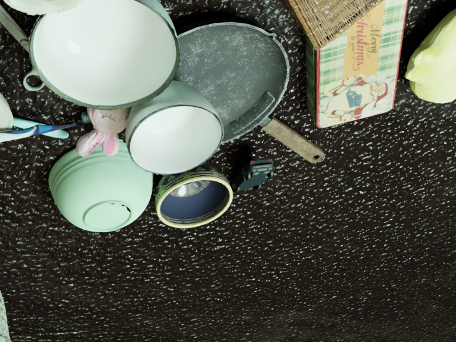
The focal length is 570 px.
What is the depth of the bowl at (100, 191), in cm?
79.0
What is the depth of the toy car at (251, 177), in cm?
85.0
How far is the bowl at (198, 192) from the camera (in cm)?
83.2
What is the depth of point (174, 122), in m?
0.645
